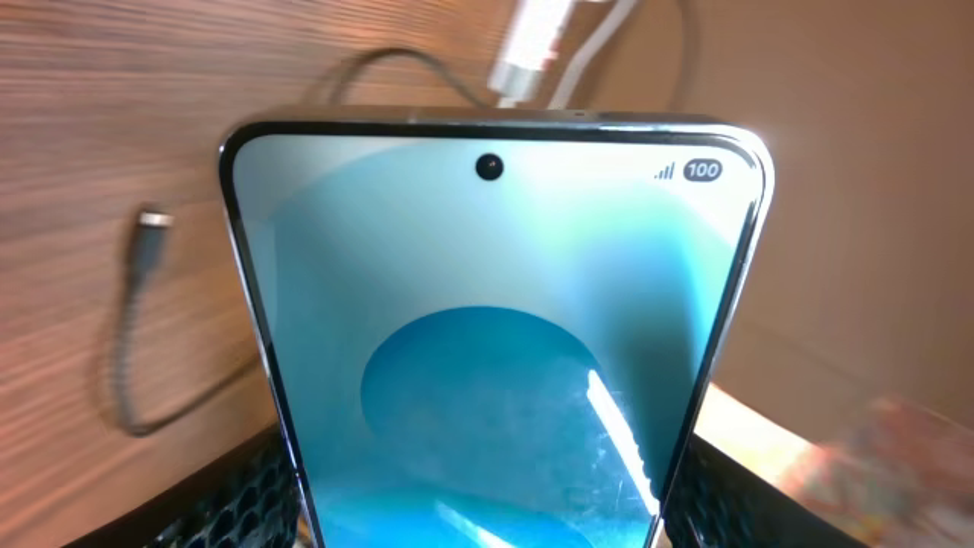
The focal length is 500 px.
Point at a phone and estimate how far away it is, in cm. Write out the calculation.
Pixel: (495, 256)
Endpoints: (256, 328), (725, 328)
Size in pixels = 725 - 256 = 469 px
Physical size: about 7.4 cm
Distance = focal length * physical size / size in pixels = 500 * 7.4 / 469 = 7.9 cm
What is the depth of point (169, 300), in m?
0.261
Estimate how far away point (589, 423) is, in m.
0.086
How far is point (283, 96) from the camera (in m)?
0.253
